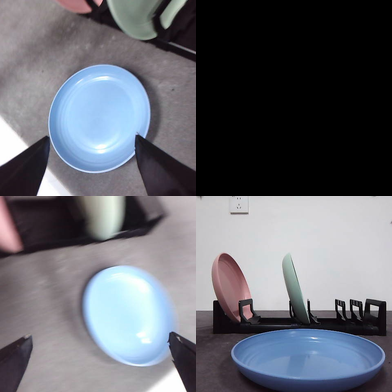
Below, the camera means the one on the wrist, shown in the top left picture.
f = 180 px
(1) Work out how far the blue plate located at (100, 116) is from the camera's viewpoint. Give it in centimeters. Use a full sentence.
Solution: The camera is separated from the blue plate located at (100, 116) by 35.3 centimeters.
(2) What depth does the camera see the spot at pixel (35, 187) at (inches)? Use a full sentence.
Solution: Along the camera's viewing axis, the spot at pixel (35, 187) is 3.9 inches out.
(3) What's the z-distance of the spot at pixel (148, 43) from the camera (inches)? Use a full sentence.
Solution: The depth of the spot at pixel (148, 43) is 14.4 inches.
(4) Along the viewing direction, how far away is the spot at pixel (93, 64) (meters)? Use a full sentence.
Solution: The spot at pixel (93, 64) sits 0.401 meters from the camera.
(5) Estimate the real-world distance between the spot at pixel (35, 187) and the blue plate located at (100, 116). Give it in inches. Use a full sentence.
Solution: The distance from the spot at pixel (35, 187) to the blue plate located at (100, 116) is 10.1 inches.
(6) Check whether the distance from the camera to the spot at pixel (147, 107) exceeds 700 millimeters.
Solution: No
